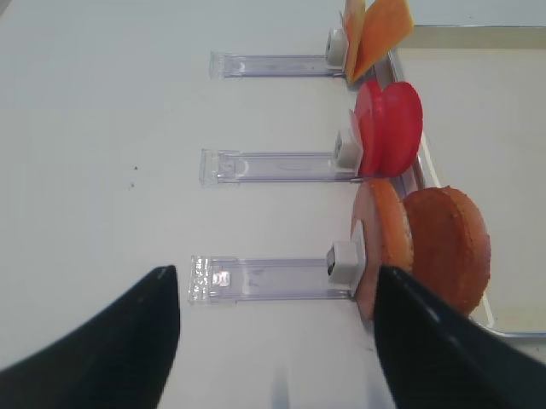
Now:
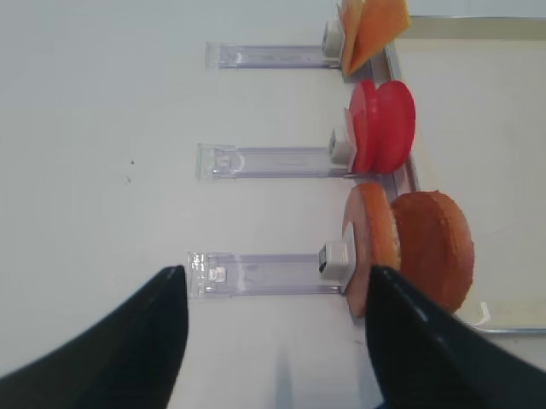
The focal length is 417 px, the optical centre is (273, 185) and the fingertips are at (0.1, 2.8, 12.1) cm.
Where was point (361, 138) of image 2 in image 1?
[367, 139]
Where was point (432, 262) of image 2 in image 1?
[446, 258]
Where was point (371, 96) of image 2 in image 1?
[377, 96]
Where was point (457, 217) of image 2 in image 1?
[471, 210]
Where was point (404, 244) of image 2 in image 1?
[416, 240]
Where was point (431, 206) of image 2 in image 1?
[442, 200]
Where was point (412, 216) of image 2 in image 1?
[423, 212]
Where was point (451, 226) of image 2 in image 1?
[465, 219]
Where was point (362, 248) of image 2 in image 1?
[372, 244]
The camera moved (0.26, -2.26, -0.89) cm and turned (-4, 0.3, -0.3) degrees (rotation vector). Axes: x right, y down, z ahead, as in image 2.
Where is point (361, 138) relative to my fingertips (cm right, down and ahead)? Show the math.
In image 1: (367, 139)
Lens distortion: small
Without the rotation = (367, 139) rotated by (4, -0.3, 0.3) degrees = (366, 110)
Shift in y = 110 − 138 = -28 px
Pixels from centre = 110 − 185 = -75 px
Depth = (focal length × move down − pixels from centre × move ahead) ÷ shift = (417 × (-2.26) − (-75) × (-0.89)) ÷ (-28) = (-942.42 − 66.75) ÷ (-28) = -1009.17 ÷ (-28) = 36.0 cm
Right of the camera = (x − centre x) × depth ÷ focal length = (361 − 273) × 36.0 ÷ 417 = 7.6 cm
Down from the camera = (y − centre y) × depth ÷ focal length = (138 − 185) × 36.0 ÷ 417 = -4.1 cm
Offset = (right, down, depth) − fingertips = (7.6, -4.1, 36.0) − (0.1, 2.8, 12.1) = (7.5, -6.9, 23.9) cm
Is that point where the fingertips would close? no
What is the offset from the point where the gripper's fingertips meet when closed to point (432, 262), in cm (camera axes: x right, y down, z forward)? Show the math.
In image 1: (446, 258)
Lens distortion: small
Without the rotation = (446, 258) rotated by (4, -0.3, 0.3) degrees = (441, 229)
Shift in y = 229 − 262 = -33 px
Pixels from centre = 229 − 185 = 44 px
Depth = (focal length × move down − pixels from centre × move ahead) ÷ shift = (417 × (-2.26) − 44 × (-0.89)) ÷ (-33) = (-942.42 − (-39.16)) ÷ (-33) = -903.26 ÷ (-33) = 27.4 cm
Right of the camera ≈ 10.3 cm
Down from the camera ≈ 5.1 cm
Offset = (right, down, depth) − fingertips = (10.3, 5.1, 27.4) − (0.1, 2.8, 12.1) = (10.2, 2.3, 15.3) cm
Is that point where the fingertips would close? no
